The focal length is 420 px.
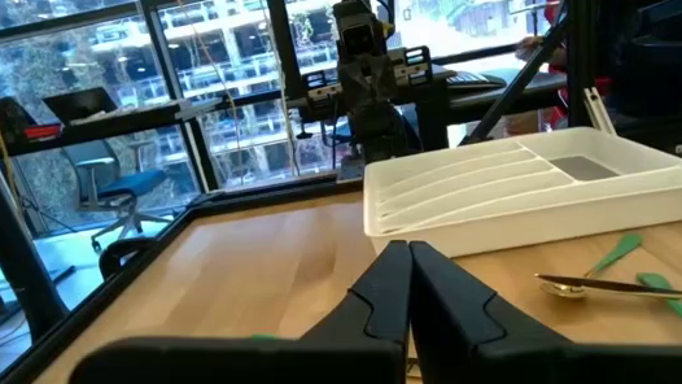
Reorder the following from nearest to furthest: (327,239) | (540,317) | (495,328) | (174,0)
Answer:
(495,328), (540,317), (327,239), (174,0)

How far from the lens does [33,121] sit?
7.331 feet

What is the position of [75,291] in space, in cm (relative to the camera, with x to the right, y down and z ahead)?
(-181.0, 67.8, 294.0)

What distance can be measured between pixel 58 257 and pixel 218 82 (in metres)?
1.891

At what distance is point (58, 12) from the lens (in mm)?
3410

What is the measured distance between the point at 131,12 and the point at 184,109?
180.3 centimetres

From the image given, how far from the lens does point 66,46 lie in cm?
347.0

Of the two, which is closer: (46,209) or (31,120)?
(31,120)

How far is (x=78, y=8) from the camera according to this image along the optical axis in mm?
3402

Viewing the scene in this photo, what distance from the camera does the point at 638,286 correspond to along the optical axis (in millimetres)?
342

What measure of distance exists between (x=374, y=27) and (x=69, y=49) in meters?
3.792

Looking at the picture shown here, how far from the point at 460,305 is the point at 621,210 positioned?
0.484 meters

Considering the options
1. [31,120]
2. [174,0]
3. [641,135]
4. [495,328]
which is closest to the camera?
[495,328]

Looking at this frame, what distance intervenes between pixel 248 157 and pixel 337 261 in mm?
2909

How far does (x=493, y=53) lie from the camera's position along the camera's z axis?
3.131 m

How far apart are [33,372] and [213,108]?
7.119ft

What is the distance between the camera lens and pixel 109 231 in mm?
3563

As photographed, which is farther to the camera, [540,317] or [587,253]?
[587,253]

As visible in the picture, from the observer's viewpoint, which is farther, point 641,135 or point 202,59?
point 202,59

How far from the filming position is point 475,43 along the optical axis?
10.440 feet

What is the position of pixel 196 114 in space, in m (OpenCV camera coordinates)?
(-0.767, -0.411, 2.266)

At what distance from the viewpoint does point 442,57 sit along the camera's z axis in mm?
3232

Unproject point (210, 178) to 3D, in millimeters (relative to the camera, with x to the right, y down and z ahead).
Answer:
(-797, -84, 2617)
